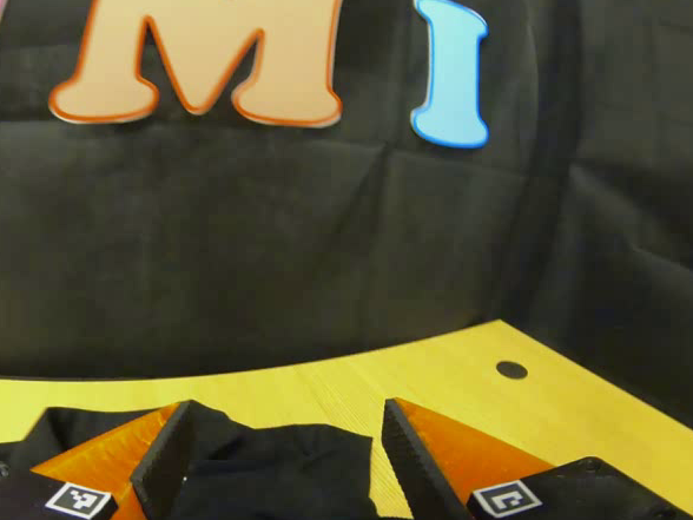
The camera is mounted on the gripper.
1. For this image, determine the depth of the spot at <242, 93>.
0.383 m
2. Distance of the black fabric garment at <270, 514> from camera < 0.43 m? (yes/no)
yes
